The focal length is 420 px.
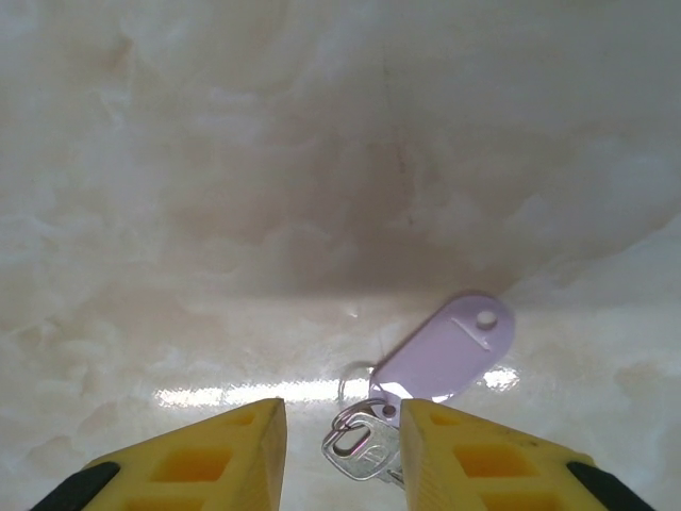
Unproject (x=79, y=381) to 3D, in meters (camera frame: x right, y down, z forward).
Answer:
(-0.086, 0.040, 0.137)

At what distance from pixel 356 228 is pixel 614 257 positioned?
0.069 m

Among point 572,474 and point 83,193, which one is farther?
point 83,193

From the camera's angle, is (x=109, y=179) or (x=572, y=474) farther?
(x=109, y=179)

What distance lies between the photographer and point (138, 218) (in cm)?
12.0

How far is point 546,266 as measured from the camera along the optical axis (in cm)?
11.3

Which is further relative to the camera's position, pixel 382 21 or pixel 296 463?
pixel 296 463

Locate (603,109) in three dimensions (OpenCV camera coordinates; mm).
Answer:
(65, -37, 102)

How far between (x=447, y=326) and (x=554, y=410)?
4.2 centimetres

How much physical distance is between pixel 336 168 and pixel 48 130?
0.269ft

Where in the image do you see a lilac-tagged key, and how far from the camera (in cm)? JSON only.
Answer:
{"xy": [362, 449], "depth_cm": 13.3}

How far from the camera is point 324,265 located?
0.389 feet

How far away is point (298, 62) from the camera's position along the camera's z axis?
4.16 inches

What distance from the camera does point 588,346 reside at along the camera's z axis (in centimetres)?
11.7

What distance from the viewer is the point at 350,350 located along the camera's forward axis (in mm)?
125

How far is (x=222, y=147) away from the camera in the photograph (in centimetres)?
11.3

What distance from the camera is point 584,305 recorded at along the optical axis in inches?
4.50

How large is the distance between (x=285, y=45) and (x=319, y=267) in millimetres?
59
